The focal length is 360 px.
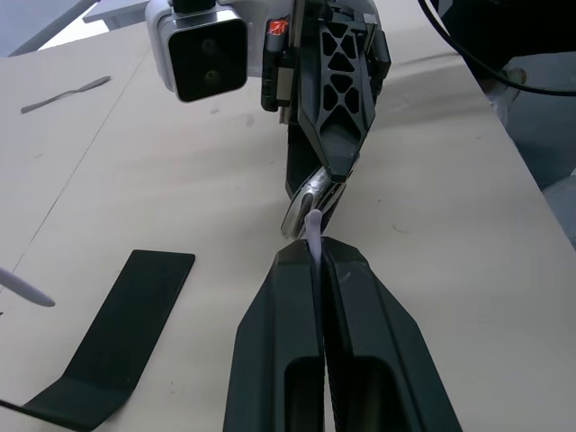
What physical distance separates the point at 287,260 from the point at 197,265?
0.633ft

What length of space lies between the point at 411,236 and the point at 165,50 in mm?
175

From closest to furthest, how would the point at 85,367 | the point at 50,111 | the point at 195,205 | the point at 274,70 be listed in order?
1. the point at 274,70
2. the point at 85,367
3. the point at 195,205
4. the point at 50,111

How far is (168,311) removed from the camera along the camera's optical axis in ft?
0.771

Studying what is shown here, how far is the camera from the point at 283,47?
16.8cm

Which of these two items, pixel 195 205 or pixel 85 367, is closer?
pixel 85 367

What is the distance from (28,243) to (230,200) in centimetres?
20.6

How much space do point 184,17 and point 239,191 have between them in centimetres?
15.2

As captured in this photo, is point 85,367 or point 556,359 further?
point 85,367

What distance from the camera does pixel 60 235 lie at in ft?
1.076

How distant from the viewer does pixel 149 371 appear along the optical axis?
0.695 feet

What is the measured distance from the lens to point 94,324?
245 mm

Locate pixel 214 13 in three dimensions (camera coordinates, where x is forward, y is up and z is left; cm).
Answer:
(16.6, 9.5, 3.2)

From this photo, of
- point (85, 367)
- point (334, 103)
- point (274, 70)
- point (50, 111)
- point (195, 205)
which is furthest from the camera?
point (50, 111)

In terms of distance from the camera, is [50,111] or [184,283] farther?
[50,111]

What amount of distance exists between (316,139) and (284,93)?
5.9 cm

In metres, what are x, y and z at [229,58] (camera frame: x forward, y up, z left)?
(0.179, 0.079, 0.028)

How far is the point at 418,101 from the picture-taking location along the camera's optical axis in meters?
0.313

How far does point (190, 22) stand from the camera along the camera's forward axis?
16.4 cm

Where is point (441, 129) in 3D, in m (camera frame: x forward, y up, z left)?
(0.282, 0.069, -0.128)

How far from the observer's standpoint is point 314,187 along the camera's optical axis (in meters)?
0.125

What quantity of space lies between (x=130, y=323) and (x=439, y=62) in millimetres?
360

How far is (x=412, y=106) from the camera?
31.1cm
